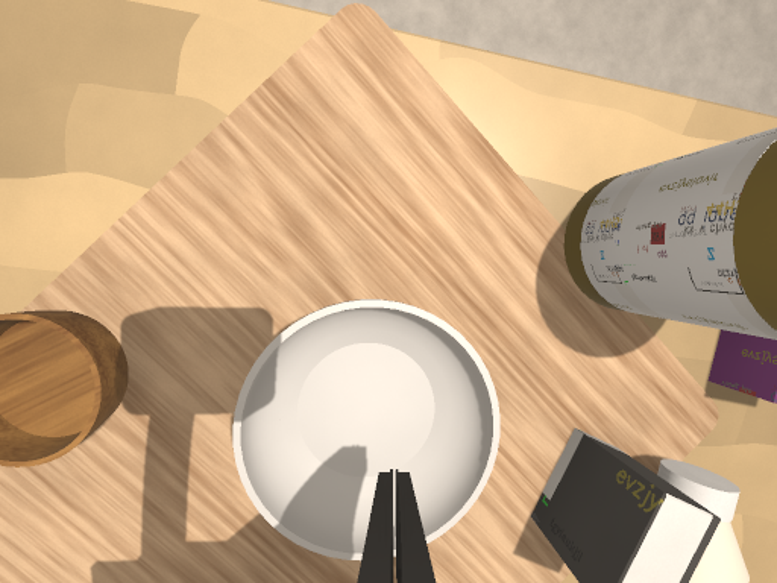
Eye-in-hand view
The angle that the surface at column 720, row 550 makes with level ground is 29 degrees.
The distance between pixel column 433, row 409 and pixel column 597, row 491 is 0.076 m.
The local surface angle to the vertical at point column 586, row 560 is 0 degrees.
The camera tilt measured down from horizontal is 82 degrees.
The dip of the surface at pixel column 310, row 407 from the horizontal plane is 0 degrees.
